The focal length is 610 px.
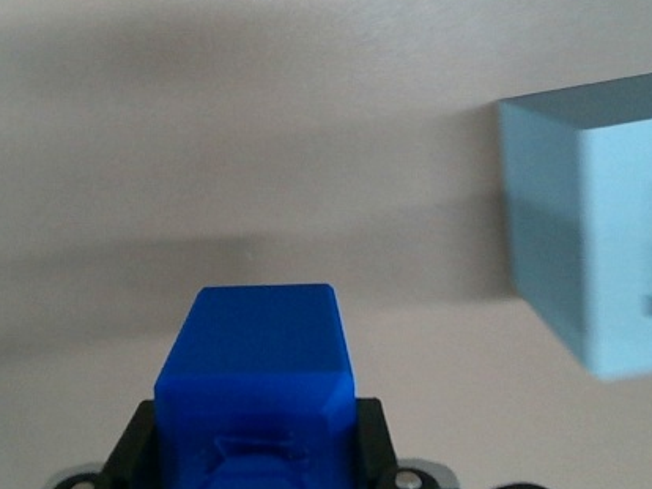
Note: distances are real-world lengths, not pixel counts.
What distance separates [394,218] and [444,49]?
77 millimetres

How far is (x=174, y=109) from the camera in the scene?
0.253 m

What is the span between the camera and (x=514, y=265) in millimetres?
279

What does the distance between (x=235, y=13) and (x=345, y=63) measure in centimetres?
5.0

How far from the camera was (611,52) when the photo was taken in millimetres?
260

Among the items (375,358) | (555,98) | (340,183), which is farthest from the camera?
(375,358)

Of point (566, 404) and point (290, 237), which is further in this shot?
point (566, 404)

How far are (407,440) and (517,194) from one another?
0.141 metres

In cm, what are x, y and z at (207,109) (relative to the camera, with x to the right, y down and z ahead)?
(-5.1, -5.8, 25.5)

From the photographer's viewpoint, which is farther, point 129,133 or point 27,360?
point 27,360

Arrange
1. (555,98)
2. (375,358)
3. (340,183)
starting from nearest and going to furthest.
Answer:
(555,98) → (340,183) → (375,358)

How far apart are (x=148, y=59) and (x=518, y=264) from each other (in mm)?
182

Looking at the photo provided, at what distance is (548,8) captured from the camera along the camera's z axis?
0.825 feet

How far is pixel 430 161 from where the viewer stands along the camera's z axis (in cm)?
27.0

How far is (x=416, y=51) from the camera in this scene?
25.3 cm

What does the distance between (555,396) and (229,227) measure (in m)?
0.186

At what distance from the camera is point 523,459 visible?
0.328m

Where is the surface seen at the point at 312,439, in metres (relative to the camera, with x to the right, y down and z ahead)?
(-0.003, 0.044, 0.141)

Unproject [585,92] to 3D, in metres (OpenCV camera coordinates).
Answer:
(0.107, -0.063, 0.250)

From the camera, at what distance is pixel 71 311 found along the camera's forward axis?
0.281 metres

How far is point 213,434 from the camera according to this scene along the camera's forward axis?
0.139 metres

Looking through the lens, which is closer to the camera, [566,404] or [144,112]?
[144,112]

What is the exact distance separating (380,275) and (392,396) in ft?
0.216
